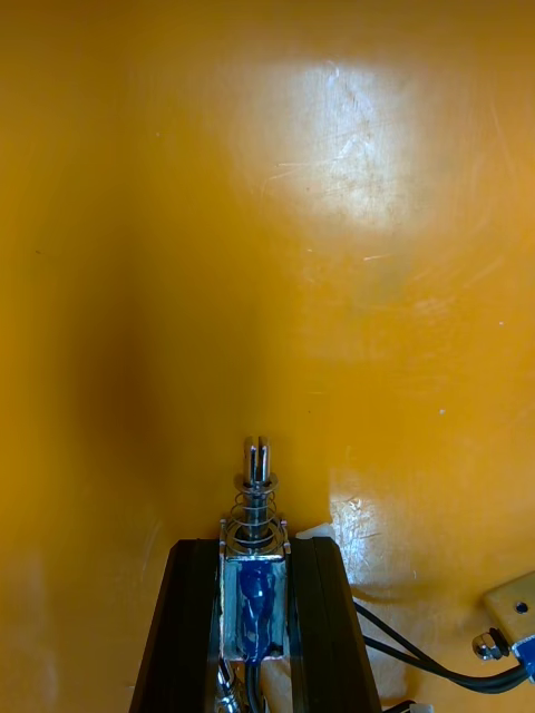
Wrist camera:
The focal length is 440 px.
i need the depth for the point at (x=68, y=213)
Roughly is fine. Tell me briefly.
8 cm or so.

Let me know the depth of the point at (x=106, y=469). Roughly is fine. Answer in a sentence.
The point at (x=106, y=469) sits about 10 cm away.

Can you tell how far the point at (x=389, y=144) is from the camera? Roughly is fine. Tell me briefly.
Maybe 8 cm.

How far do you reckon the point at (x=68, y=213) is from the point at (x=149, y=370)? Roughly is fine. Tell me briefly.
Roughly 3 cm in a straight line.

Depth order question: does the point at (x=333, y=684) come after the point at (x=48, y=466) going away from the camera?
No

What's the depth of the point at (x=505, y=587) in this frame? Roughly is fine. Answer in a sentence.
The camera is 11 cm from the point at (x=505, y=587).

